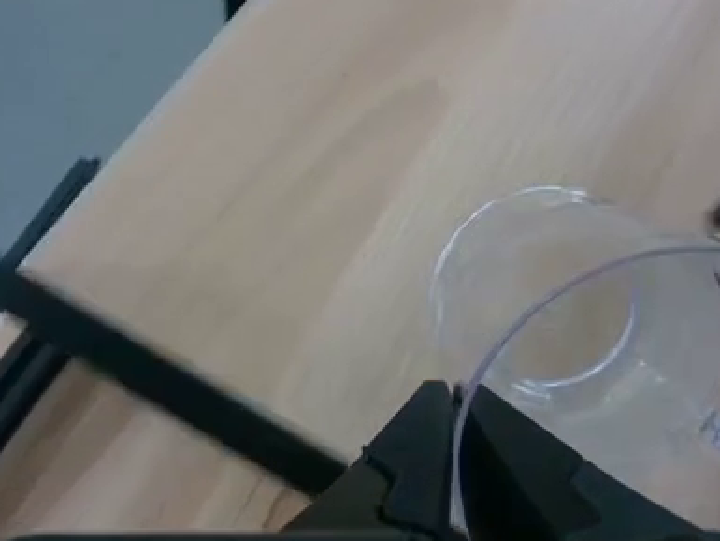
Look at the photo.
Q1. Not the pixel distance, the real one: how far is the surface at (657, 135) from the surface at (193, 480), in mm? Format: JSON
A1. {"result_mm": 269}

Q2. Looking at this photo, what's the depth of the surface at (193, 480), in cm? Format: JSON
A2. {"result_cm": 31.0}

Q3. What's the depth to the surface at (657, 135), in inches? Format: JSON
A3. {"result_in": 9.2}

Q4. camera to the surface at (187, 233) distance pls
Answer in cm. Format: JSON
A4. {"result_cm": 19.8}

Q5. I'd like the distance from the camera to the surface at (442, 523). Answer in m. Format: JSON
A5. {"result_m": 0.061}

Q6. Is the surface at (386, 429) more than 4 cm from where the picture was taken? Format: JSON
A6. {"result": true}

